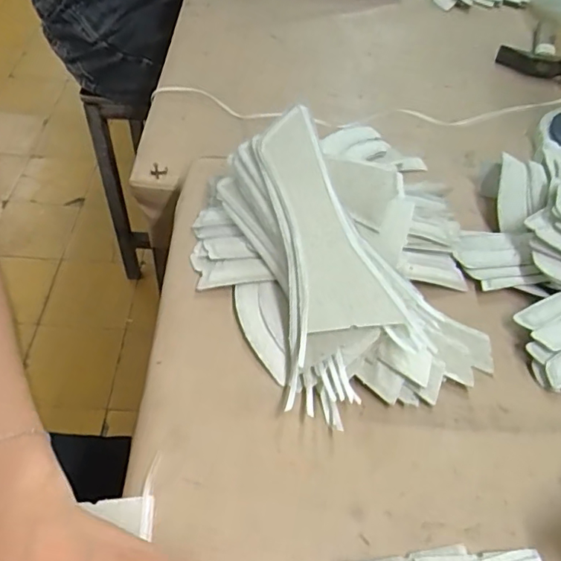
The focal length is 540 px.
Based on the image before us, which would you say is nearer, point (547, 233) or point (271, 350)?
point (271, 350)

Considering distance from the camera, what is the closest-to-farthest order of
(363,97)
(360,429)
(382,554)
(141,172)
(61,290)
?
(382,554) < (360,429) < (141,172) < (363,97) < (61,290)

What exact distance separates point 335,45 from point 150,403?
52.0 centimetres

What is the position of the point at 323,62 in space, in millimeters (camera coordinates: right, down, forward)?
(50, -256, 629)

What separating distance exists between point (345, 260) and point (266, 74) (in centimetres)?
35.5

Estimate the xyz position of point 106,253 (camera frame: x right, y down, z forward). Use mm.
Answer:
(-462, -72, 1420)

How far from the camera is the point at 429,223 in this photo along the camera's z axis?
40.9cm

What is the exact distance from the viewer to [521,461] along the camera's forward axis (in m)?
0.316

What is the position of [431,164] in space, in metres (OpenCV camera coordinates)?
(0.158, -0.122, 0.560)

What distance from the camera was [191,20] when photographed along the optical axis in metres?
0.689

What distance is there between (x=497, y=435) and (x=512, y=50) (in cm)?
51.2

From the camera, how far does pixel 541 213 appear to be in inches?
15.81

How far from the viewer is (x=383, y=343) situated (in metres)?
0.339

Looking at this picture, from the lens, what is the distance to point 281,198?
0.356 m

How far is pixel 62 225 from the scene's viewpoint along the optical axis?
1453mm

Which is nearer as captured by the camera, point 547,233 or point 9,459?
point 9,459

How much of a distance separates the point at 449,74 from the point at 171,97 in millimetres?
331

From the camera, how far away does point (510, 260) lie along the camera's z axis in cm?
40.1

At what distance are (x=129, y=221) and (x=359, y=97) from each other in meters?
0.753

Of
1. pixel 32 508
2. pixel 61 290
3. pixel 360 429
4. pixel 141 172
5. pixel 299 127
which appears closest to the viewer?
pixel 32 508

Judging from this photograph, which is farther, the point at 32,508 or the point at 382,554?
the point at 382,554

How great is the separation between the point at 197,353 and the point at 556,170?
0.323 metres

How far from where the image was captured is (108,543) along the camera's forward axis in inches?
9.00
